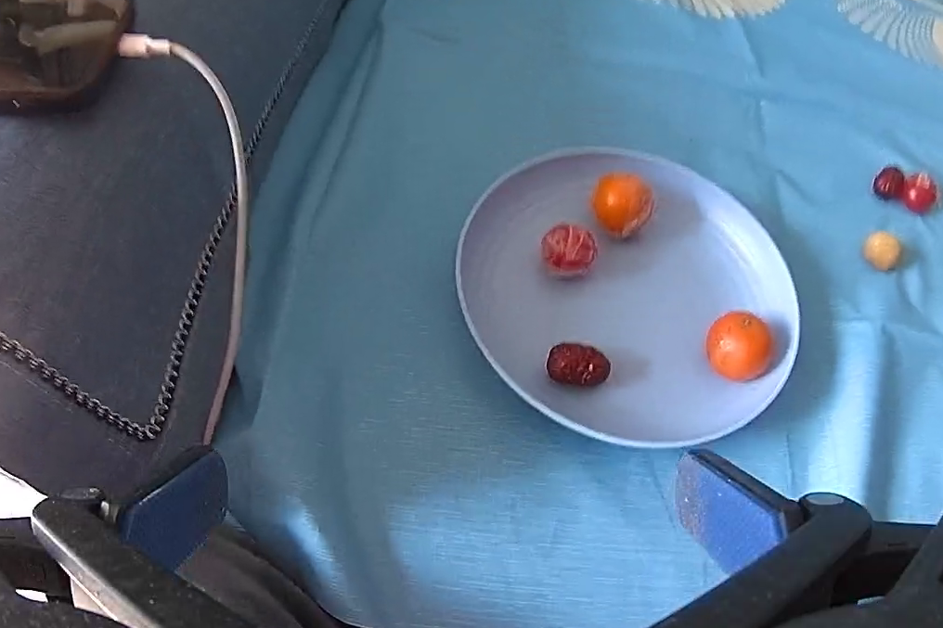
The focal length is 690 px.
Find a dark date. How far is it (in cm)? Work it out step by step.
Location: (576, 364)
Endpoints: (547, 360), (610, 369)
Size in the image = √((610 − 547)² + (369 − 360)²) = 64 px
True size ≈ 3.3 cm
Depth = focal length × true size ÷ size in the image = 690 × 3.3 ÷ 64 = 35.6 cm
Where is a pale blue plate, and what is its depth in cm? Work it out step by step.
Location: (649, 301)
Endpoints: (475, 206), (779, 389)
Size in the image = √((779 − 475)² + (389 − 206)²) = 355 px
True size ≈ 20.0 cm
Depth = focal length × true size ÷ size in the image = 690 × 20.0 ÷ 355 = 38.9 cm
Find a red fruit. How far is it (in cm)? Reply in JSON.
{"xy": [922, 192], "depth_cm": 44.3}
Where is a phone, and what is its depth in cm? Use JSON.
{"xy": [35, 50], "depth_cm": 24.9}
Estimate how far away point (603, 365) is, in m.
0.35
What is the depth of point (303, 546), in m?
0.30
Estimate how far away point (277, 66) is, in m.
0.42
